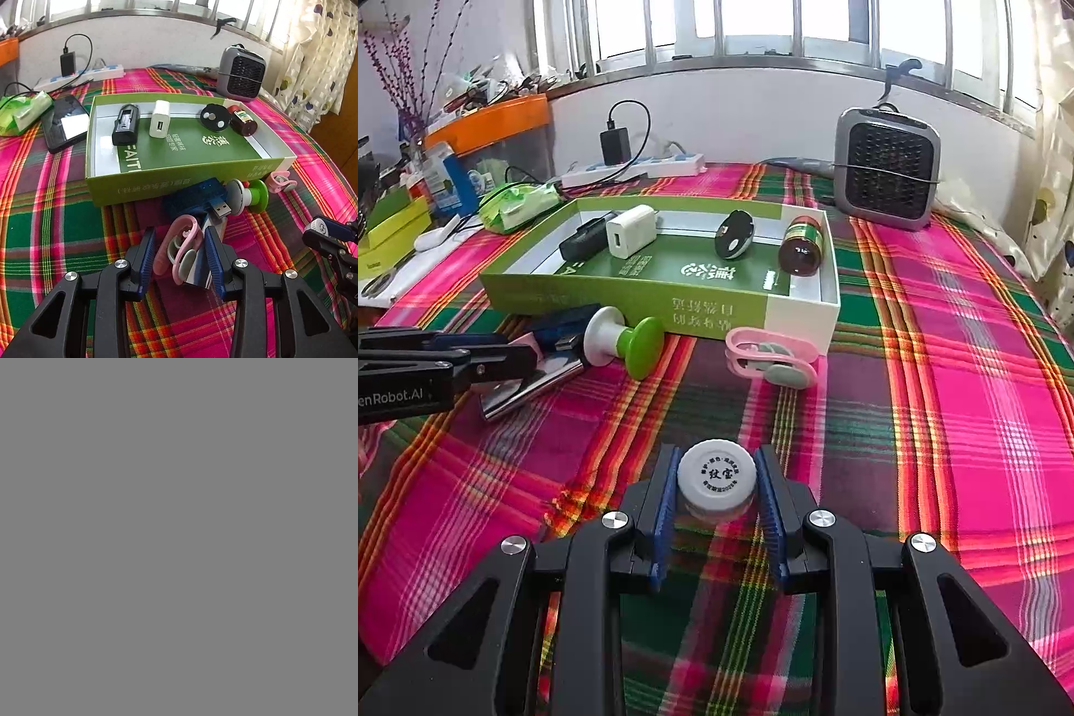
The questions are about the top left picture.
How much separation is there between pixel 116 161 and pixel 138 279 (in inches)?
4.81

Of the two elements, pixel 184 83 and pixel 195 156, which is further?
pixel 184 83

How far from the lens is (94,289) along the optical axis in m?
0.060

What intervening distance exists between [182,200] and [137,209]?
1.60 inches

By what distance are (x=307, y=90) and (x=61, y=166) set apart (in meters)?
0.960

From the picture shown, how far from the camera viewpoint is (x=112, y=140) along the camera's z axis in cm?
17.0

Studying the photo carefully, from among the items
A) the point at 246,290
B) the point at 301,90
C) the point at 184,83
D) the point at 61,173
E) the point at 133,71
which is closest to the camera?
the point at 246,290

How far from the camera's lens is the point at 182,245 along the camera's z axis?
0.347ft

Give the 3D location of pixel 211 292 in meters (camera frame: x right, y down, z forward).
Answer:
(0.024, 0.085, 0.105)

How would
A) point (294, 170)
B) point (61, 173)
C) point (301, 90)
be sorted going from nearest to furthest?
point (61, 173), point (294, 170), point (301, 90)

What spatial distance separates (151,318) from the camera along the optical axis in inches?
3.42

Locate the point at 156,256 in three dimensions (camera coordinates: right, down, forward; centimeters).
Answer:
(-1.6, 5.5, 11.1)

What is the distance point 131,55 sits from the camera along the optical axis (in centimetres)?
43.1

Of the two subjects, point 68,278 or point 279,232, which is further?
point 279,232

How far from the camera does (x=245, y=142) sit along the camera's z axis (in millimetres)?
239

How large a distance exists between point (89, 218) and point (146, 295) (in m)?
0.079

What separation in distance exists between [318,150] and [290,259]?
328 millimetres

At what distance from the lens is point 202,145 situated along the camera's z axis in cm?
20.7

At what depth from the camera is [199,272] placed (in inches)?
4.15

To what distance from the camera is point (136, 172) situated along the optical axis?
0.112 metres

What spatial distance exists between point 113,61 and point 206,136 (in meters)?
0.456

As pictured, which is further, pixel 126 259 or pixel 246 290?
pixel 126 259

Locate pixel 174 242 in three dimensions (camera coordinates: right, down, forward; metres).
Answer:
(-0.003, 0.045, 0.114)
